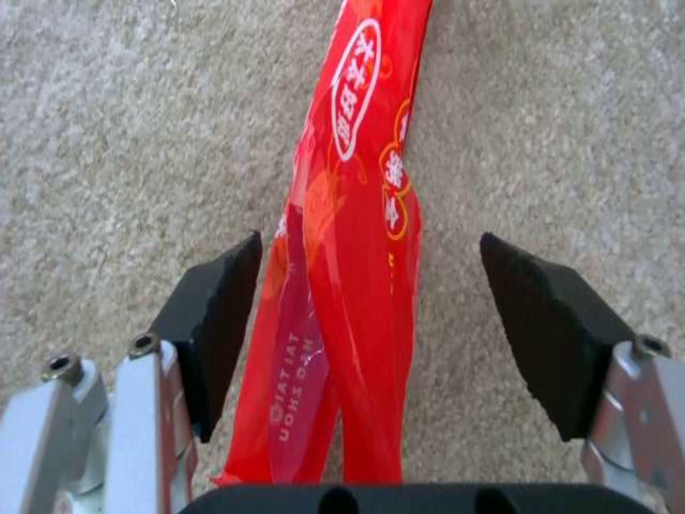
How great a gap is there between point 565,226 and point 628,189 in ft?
0.09

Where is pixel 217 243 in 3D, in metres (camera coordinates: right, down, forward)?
(-0.053, -0.005, 0.144)

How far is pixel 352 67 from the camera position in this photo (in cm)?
11.7

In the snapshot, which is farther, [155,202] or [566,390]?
[155,202]

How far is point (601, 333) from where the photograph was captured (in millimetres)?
82

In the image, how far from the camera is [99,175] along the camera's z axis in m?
0.16

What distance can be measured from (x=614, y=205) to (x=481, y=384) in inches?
3.00

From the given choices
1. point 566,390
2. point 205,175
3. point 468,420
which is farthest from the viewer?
point 205,175

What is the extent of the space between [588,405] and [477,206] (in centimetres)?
7.0

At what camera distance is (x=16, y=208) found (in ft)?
0.52

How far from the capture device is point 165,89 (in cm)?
16.0

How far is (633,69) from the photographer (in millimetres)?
145

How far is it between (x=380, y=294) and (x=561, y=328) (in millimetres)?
49

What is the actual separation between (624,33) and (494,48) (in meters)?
0.06

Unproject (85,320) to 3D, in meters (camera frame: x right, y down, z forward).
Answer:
(-0.109, 0.020, 0.144)

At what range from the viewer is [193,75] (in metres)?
0.16

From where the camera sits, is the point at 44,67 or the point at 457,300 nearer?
the point at 457,300

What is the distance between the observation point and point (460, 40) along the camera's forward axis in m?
0.15

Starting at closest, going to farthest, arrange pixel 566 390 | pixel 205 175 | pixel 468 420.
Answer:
pixel 566 390 < pixel 468 420 < pixel 205 175

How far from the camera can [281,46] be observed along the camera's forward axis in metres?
0.16

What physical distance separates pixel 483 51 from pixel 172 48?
145mm

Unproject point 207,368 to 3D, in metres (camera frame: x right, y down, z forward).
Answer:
(-0.035, 0.021, 0.088)

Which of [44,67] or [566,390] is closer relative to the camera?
[566,390]
